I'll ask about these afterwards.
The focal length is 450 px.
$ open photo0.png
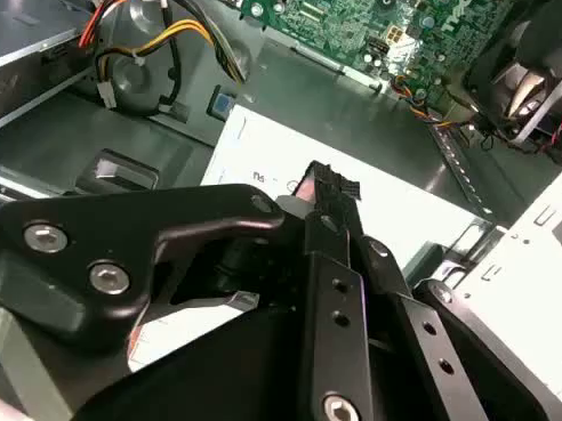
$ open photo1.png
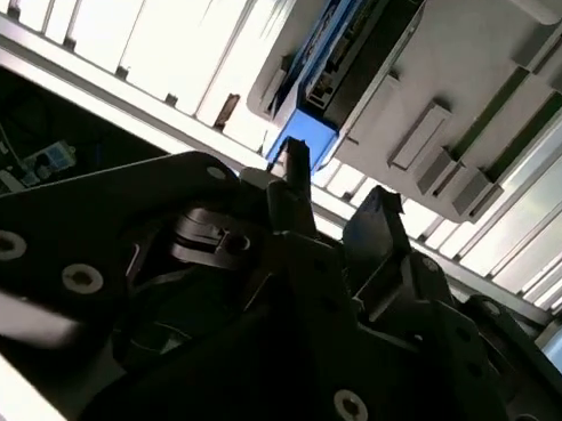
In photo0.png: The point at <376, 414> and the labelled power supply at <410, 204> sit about 16 centimetres from each other.
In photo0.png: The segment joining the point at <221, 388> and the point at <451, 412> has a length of 4 centimetres.
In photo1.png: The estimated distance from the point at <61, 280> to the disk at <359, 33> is 14 centimetres.
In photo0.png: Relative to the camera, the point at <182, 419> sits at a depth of 6 centimetres.
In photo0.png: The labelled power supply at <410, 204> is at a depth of 22 centimetres.
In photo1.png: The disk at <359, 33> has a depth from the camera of 17 centimetres.
